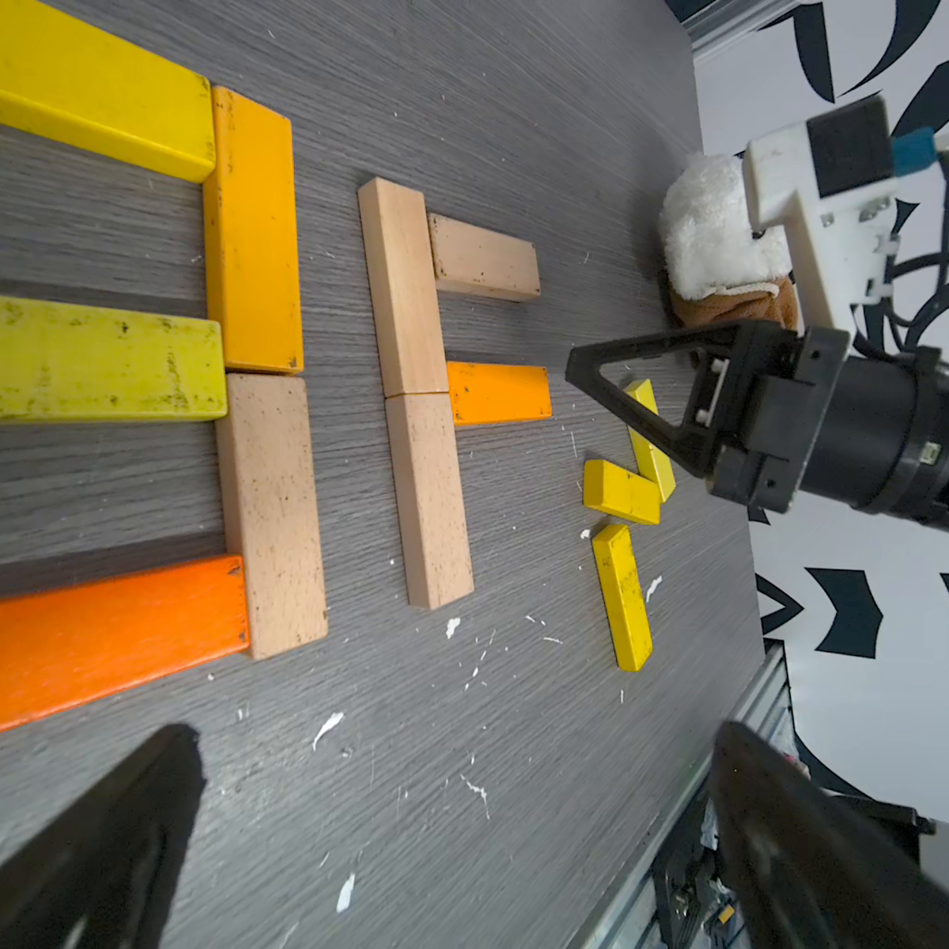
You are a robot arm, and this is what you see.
width of the short tan plank at column 266, row 429?
about 0.03 meters

What's the distance from my viewpoint to the short tan plank at column 266, row 429?
about 0.18 meters

